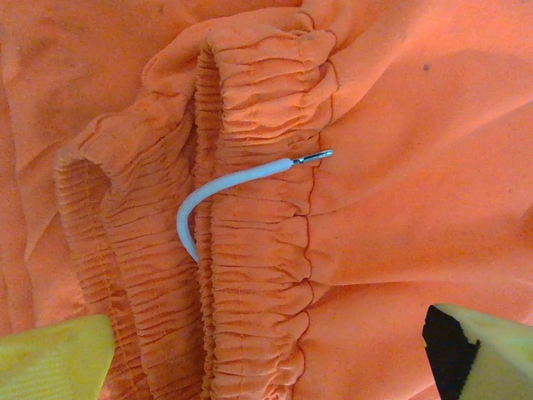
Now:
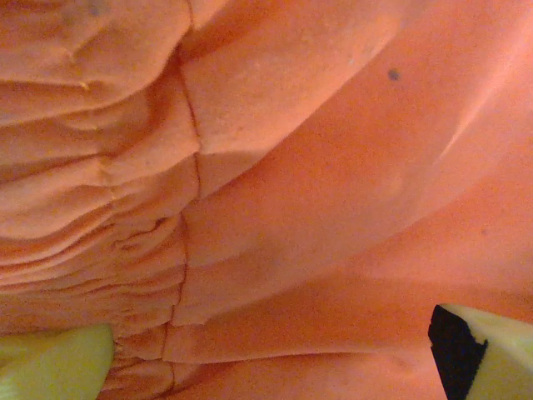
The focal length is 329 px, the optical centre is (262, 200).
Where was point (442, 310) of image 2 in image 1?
on the gripper
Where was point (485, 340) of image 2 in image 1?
on the gripper
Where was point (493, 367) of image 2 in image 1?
on the gripper
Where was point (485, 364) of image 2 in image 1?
on the gripper
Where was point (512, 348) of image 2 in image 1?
on the gripper
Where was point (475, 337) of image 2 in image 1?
on the gripper
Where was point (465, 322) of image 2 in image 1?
on the gripper
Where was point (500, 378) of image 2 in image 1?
on the gripper
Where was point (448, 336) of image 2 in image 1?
on the gripper
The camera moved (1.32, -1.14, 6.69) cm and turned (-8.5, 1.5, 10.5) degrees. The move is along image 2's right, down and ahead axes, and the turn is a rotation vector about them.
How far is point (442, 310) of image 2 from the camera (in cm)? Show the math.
Same point in image 1: it moves with the camera, so can't triangulate
Depth by eye ≈ 8.6 cm
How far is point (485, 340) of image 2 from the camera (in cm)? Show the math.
Same point in image 1: it moves with the camera, so can't triangulate
Depth by eye ≈ 7.1 cm
